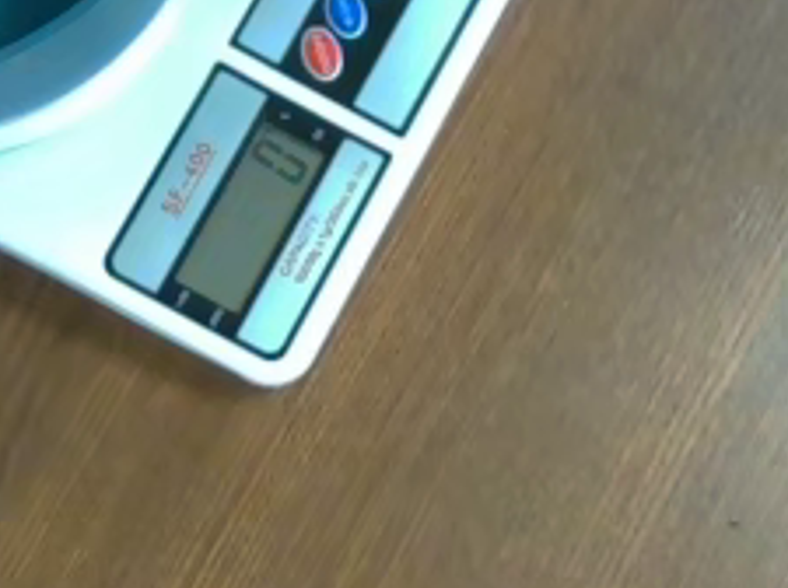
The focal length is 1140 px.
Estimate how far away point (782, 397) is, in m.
0.319
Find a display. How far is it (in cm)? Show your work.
Location: (271, 180)
Endpoints: (207, 295), (295, 136)
Apparent size = √((295 − 207)² + (295 − 136)²) = 182 px
True size ≈ 5.2 cm
Distance = focal length × true size ÷ apparent size = 1140 × 5.2 ÷ 182 = 32.6 cm
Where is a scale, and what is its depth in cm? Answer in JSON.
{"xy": [194, 190], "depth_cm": 31.5}
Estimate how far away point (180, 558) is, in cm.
31.9
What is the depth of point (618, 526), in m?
0.315
